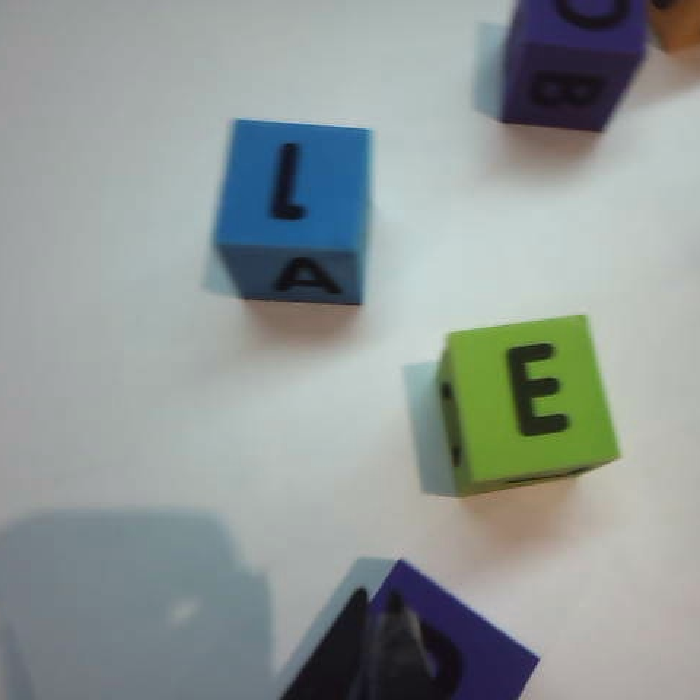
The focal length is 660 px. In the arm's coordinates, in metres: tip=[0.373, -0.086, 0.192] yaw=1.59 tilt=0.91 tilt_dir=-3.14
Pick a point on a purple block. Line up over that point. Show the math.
Purple block: at (575, 51)
Going straight down, the gripper lands at: (402, 626)
Error right in the image ≈ 0.062 m
Error up in the image ≈ 0.215 m
Image right, in the arm's axes = (cos(yaw), sin(yaw)) = (cos(1.59), sin(1.59)) = (-0.019, 1.000)
Image up, in the arm's axes = (-sin(yaw), cos(yaw)) = (-1.000, -0.019)
Move = error right × image right + error up × image up = 0.062 × (-0.019, 1.000) + 0.215 × (-1.000, -0.019) = (-0.216, 0.058) m
New position = tip + move = (0.373, -0.086) + (-0.216, 0.058) = (0.157, -0.028) m
Distance to move = √((-0.216)² + 0.058²) = 0.224 m
Lined up already (within 0.02 m)? 0.224 ≥ 0.02, so no
